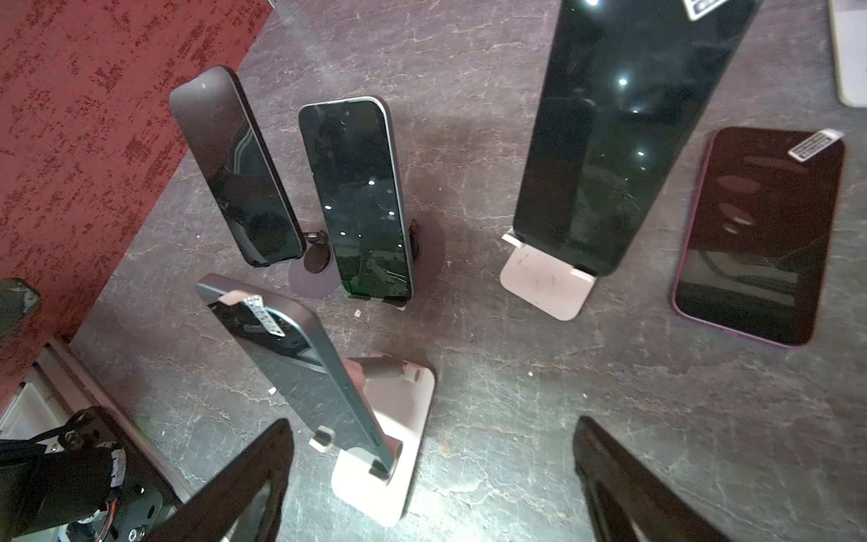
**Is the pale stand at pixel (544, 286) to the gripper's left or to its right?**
right

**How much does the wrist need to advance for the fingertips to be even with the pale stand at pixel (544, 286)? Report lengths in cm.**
15.2 cm

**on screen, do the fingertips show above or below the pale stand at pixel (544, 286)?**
below

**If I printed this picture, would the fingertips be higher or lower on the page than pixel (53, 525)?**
higher

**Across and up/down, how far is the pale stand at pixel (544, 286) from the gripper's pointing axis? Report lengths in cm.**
9.2 cm to the right / 3.6 cm down

